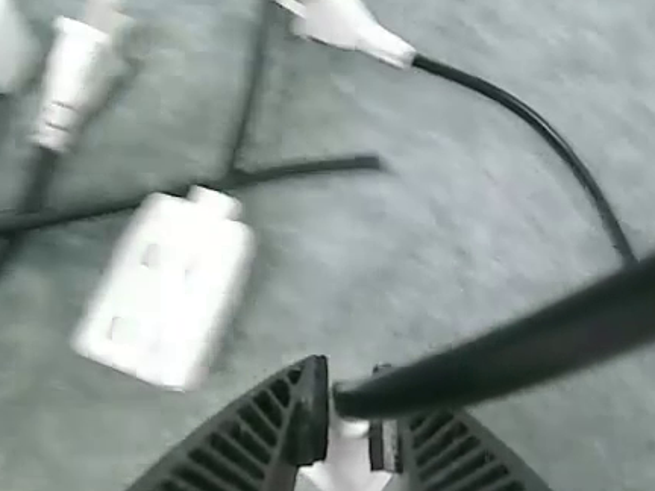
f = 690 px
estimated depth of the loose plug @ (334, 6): 262 mm.
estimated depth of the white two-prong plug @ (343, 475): 130 mm.
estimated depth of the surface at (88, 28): 224 mm.
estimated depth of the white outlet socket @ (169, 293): 203 mm.
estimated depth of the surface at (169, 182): 228 mm.
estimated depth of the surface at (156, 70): 244 mm.
